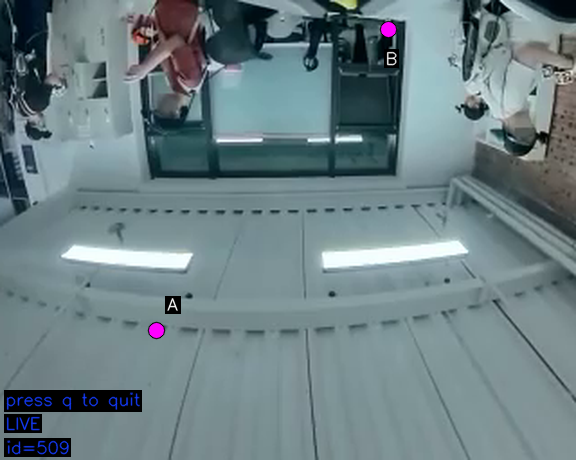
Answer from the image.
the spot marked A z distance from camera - 7 feet
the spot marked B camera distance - 8 feet
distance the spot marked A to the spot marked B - 13 feet
